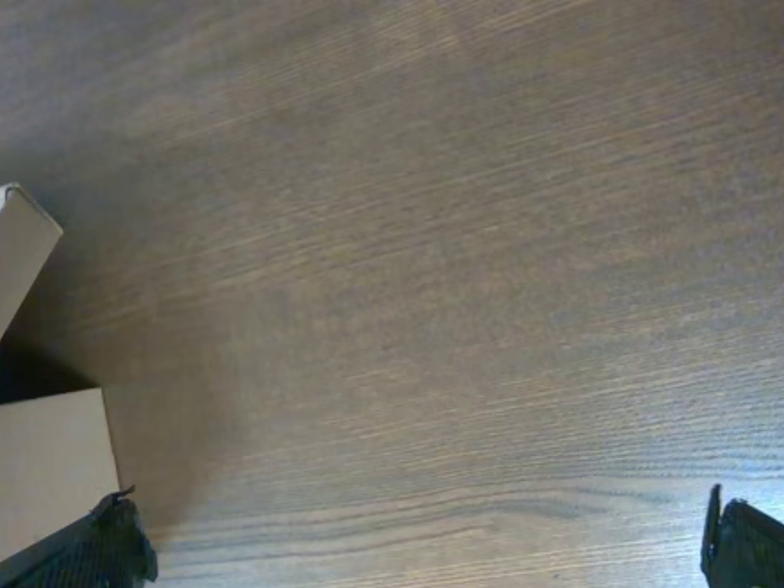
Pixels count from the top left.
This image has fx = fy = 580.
Query: How much lateral travel brings the tool tip in line with the box at 18,455?
(a) 22.8cm to the left (b) 22.8cm to the right
Result: a
Query: Compute the distance along the gripper's forward axis from the finger tips to the box at 18,455.
(a) 77.7cm (b) 18.2cm (c) 37.6cm
Result: b
